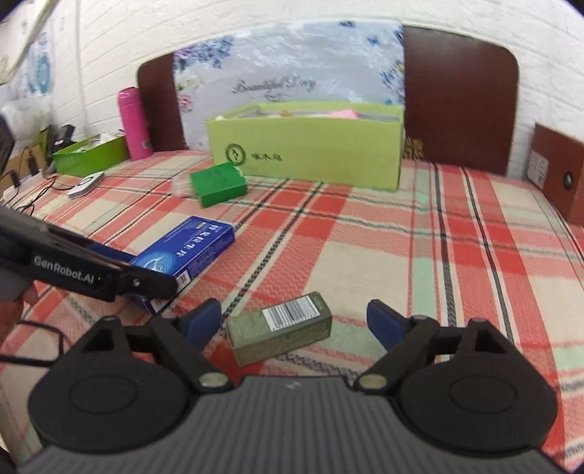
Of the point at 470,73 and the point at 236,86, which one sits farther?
the point at 236,86

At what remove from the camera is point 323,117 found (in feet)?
0.985

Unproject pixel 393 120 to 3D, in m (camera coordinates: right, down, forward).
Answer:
(0.169, -0.192, 0.401)

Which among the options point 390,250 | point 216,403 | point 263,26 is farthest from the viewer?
point 263,26

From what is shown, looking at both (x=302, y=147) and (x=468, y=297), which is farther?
(x=302, y=147)

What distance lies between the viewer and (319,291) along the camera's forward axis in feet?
0.646

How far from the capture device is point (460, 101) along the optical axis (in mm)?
346

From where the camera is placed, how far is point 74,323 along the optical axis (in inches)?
6.51

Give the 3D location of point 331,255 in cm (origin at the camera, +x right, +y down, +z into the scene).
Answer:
(3.4, 1.7, 23.0)

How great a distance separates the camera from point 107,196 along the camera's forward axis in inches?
15.51

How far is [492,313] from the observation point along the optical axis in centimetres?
15.8

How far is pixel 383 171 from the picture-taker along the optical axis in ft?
1.024

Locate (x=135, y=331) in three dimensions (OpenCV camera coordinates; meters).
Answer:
(-0.054, 0.033, 0.079)

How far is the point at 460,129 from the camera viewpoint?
371mm

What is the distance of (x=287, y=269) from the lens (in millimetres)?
218

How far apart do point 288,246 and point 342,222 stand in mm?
66

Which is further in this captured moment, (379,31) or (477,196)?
(379,31)

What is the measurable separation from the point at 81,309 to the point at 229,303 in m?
0.142

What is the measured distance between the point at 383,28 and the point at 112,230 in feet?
1.669

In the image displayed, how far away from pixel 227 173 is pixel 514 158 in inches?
19.26

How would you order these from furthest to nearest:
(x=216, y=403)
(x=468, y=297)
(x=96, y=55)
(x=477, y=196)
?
1. (x=96, y=55)
2. (x=477, y=196)
3. (x=468, y=297)
4. (x=216, y=403)

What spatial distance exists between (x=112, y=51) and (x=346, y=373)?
3.107 ft

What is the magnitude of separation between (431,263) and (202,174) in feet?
0.952
